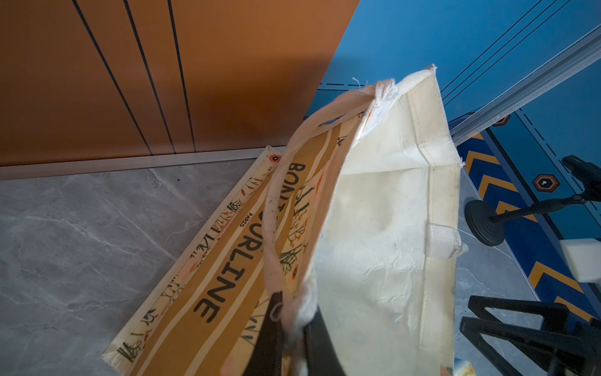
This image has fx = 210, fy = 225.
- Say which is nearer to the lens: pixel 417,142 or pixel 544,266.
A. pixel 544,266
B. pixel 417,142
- B.
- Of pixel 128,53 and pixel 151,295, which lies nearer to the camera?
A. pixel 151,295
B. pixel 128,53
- B.
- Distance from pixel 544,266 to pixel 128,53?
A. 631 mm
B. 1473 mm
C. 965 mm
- C.
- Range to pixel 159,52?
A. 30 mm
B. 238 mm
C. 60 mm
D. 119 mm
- B.
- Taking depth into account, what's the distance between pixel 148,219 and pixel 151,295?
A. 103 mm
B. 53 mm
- A.
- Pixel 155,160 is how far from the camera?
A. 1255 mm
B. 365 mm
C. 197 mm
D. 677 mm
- B.
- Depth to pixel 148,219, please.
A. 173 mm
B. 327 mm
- B.
